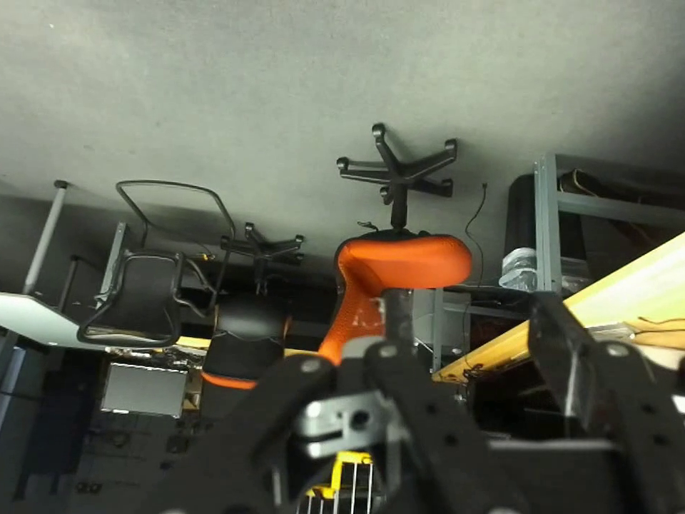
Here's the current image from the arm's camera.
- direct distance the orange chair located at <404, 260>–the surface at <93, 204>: 7.9 feet.
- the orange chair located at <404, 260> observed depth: 7.4 feet.
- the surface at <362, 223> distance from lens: 11.0 feet.
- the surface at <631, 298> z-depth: 5.5 feet.
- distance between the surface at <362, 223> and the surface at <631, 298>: 6.2 feet.
